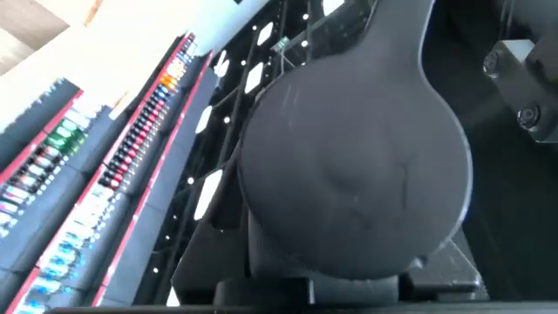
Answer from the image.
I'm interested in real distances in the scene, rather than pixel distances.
From the spot at pixel (40, 39), how far is the spot at pixel (85, 17)?
approximately 144 millimetres
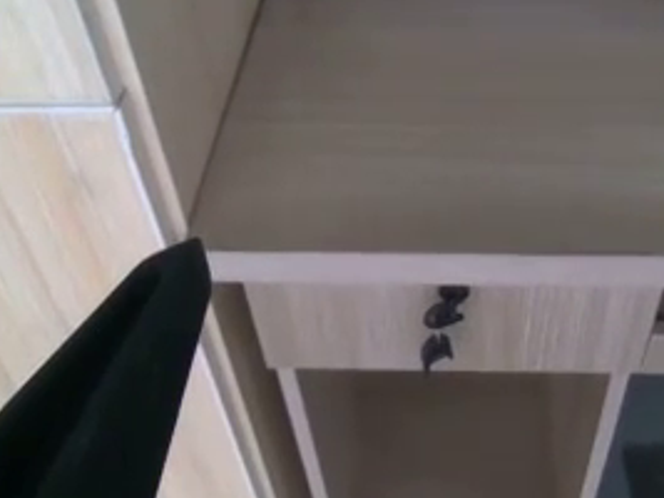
From the spot at pixel (225, 422), how far is the spot at pixel (103, 21)?
approximately 351 millimetres
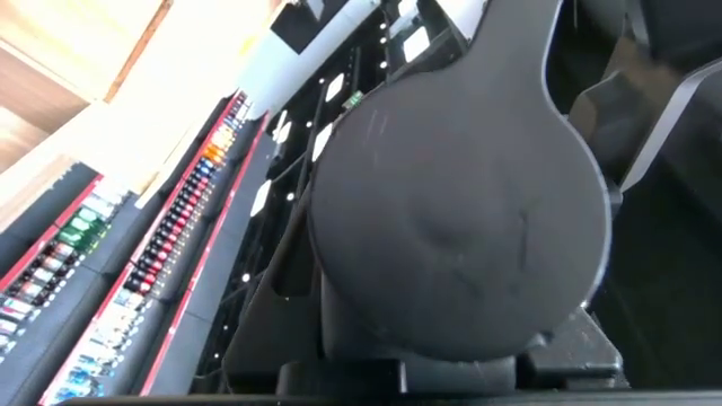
From the spot at pixel (15, 106), how far is the spot at pixel (125, 73)?
approximately 262 millimetres
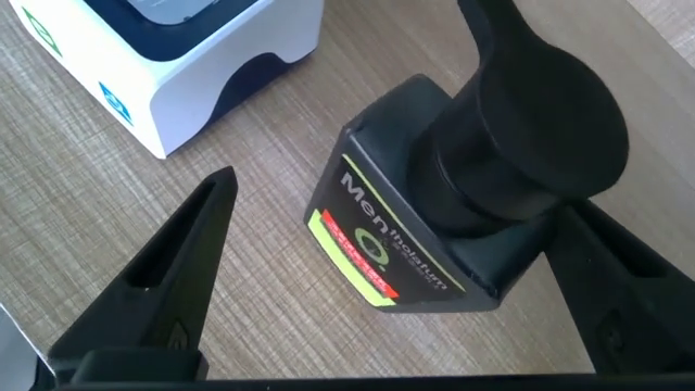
From the spot at pixel (43, 259), how far is the spot at pixel (173, 310)?
approximately 119 millimetres
